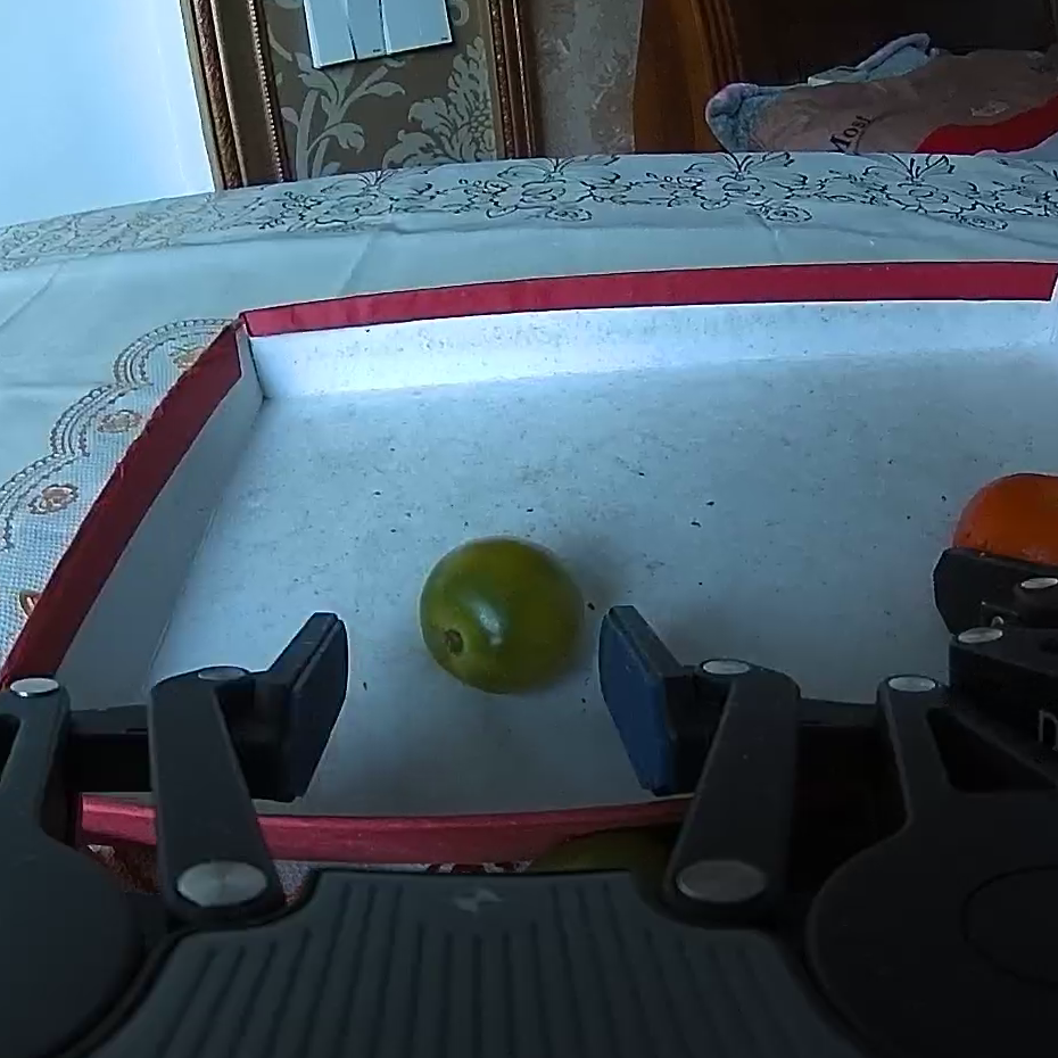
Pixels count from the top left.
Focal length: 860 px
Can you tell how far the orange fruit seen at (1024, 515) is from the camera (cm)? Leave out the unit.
16.1

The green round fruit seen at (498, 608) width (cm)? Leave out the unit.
3.4

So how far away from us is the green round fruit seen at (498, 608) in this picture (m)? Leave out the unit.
0.169

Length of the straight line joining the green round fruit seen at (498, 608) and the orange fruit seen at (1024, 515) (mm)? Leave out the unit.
119

